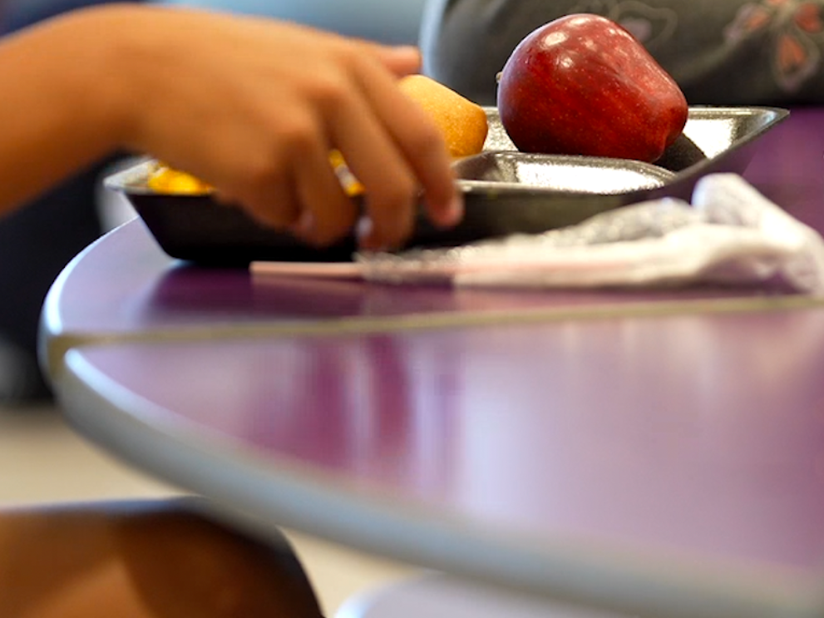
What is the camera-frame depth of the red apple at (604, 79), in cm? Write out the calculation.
Edges: (496, 104), (688, 104)
Physical span parallel to the image plane ~ 7.0 cm
Span in the image = 688 - 496 = 192 px
Focal length ~ 3600 px
Depth = focal length * physical span / span in the image = 3600 * 7.0 / 192 = 131.2 cm
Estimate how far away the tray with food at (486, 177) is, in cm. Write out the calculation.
Edges: (134, 207), (790, 113)
Physical span parallel to the image plane ~ 22.2 cm
Span in the image = sqrt((790 - 134)**2 + (207 - 113)**2) = 663 px
Depth = focal length * physical span / span in the image = 3600 * 22.2 / 663 = 120.5 cm
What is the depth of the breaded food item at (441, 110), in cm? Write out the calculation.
Edges: (417, 74), (477, 154)
Physical span parallel to the image plane ~ 3.6 cm
Span in the image = sqrt((477 - 417)**2 + (154 - 74)**2) = 100 px
Depth = focal length * physical span / span in the image = 3600 * 3.6 / 100 = 129.6 cm
